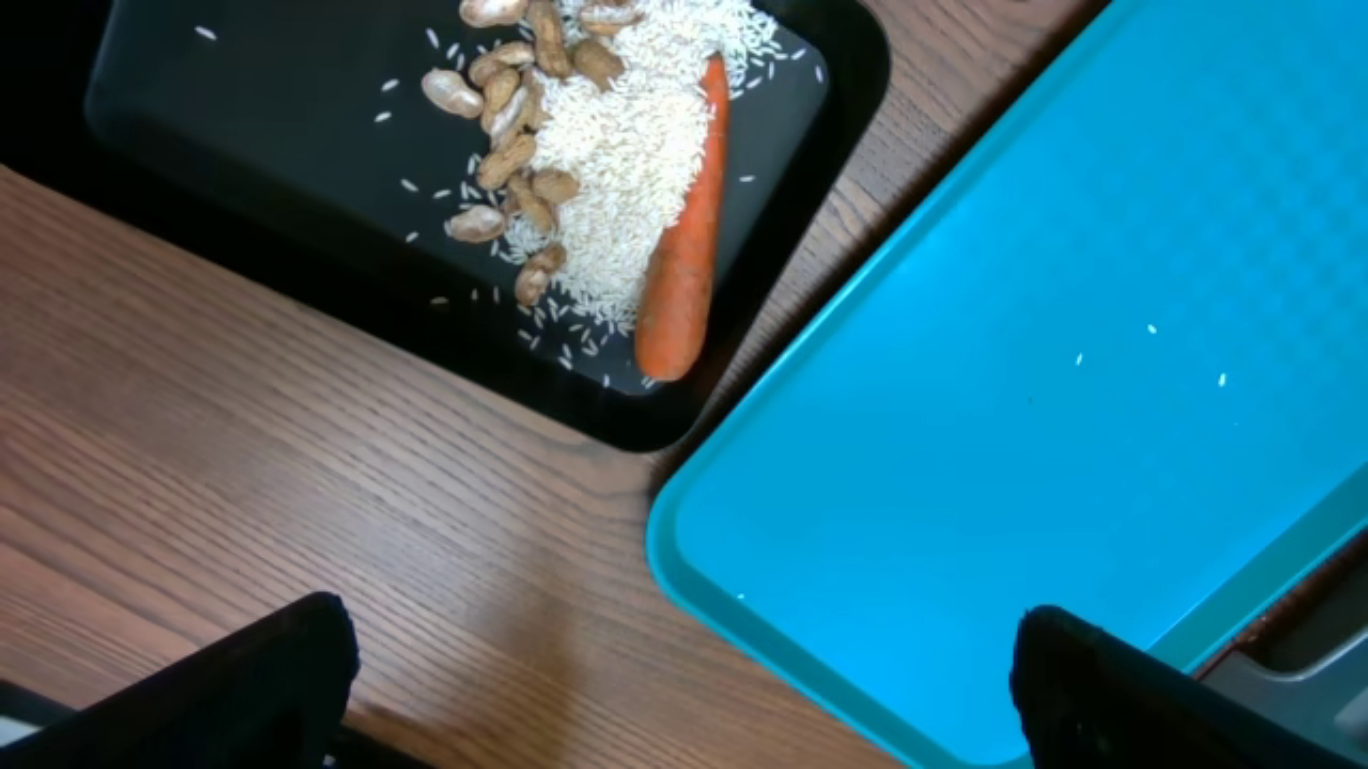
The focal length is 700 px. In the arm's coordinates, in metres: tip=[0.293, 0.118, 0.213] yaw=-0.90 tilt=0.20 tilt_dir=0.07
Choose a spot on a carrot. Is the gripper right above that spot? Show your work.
Carrot: pixel (676, 297)
Going straight down, the gripper lands at: (629, 326)
Gap right in the picture ≈ 0.018 m
Gap up in the picture ≈ 0.014 m
Picture right, in the arm's axes = (cos(yaw), sin(yaw)) = (cos(-0.90), sin(-0.90)) = (0.622, -0.783)
Picture up, in the arm's axes = (-sin(yaw), cos(yaw)) = (0.783, 0.622)
Move = gap right × picture right + gap up × picture up = 0.018 × (0.622, -0.783) + 0.014 × (0.783, 0.622) = (0.022, -0.005) m
Target = tip + move = (0.293, 0.118) + (0.022, -0.005) = (0.315, 0.113) m
Distance to move = √(0.022² + (-0.005)²) = 0.023 m
Lined up (within 0.02 m)? 0.023 ≥ 0.02, so no
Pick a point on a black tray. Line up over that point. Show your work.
Black tray: pixel (206, 178)
Going straight down, the gripper lands at: (629, 326)
Gap right in the picture ≈ -0.163 m
Gap up in the picture ≈ 0.058 m
Picture right, in the arm's axes = (cos(yaw), sin(yaw)) = (cos(-0.90), sin(-0.90)) = (0.622, -0.783)
Picture up, in the arm's axes = (-sin(yaw), cos(yaw)) = (0.783, 0.622)
Move = gap right × picture right + gap up × picture up = -0.163 × (0.622, -0.783) + 0.058 × (0.783, 0.622) = (-0.056, 0.164) m
Target = tip + move = (0.293, 0.118) + (-0.056, 0.164) = (0.237, 0.282) m
Distance to move = √((-0.056)² + 0.164²) = 0.173 m
Already lined up (within 0.02 m)? 0.173 ≥ 0.02, so no
